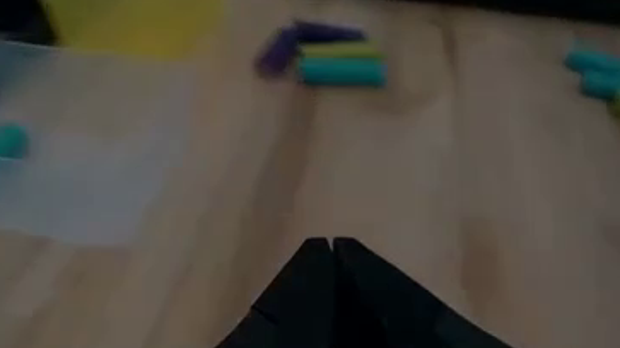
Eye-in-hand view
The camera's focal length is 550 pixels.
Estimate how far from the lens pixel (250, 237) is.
roughly 35.2 centimetres
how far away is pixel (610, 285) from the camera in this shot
roughly 34.5 centimetres
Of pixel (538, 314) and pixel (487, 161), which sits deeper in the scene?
pixel (487, 161)
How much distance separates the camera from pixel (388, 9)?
roughly 65.3 centimetres
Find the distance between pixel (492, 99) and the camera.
roughly 51.0 centimetres
